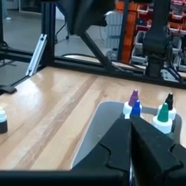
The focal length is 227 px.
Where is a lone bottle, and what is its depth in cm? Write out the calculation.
Position in the image: (1, 121)
Edge pixels: (1, 108), (1, 133)
Apparent span = 133 − 108 = 25 px
Physical span ≈ 4.5 cm
Depth = focal length × physical span ÷ apparent span = 227 × 4.5 ÷ 25 = 40.9 cm
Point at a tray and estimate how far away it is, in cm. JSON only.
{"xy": [103, 115], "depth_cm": 38.9}
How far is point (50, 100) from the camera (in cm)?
55.0
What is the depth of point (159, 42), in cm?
66.3
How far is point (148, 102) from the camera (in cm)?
59.5
